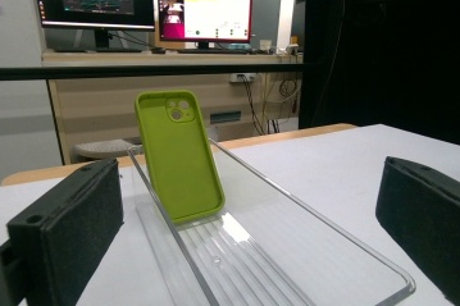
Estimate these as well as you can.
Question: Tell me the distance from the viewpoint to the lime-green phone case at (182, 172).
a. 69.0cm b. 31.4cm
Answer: b

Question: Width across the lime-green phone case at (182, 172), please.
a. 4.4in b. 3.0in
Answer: b

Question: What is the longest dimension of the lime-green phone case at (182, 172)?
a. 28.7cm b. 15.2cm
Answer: b

